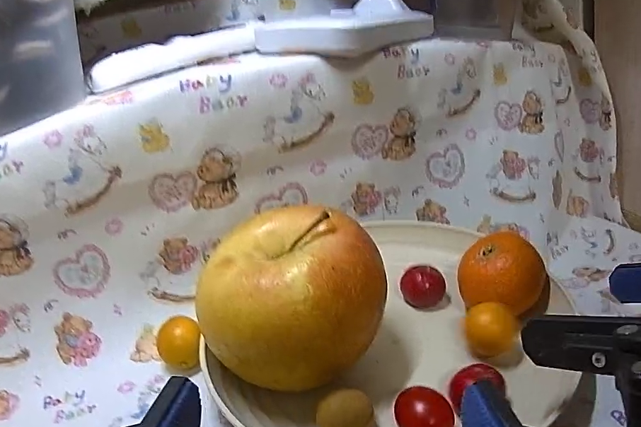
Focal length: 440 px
Prompt: In the wrist camera image, does the translucent plastic tub near <5, 6> need to be moved right or left to be at the big yellow apple near <292, 293>?
Response: right

Prompt: Taking the big yellow apple near <292, 293> as the fixed target, in which direction, right or left, must the cream plate near <418, 347> travel within the frame?
Response: left

Prompt: Check this for me: is the big yellow apple near <292, 293> narrower than 20 centimetres? Answer yes or no.
Response: yes

Prompt: To reach the translucent plastic tub near <5, 6> in this image, which way should the big yellow apple near <292, 293> go vertically?
Response: up

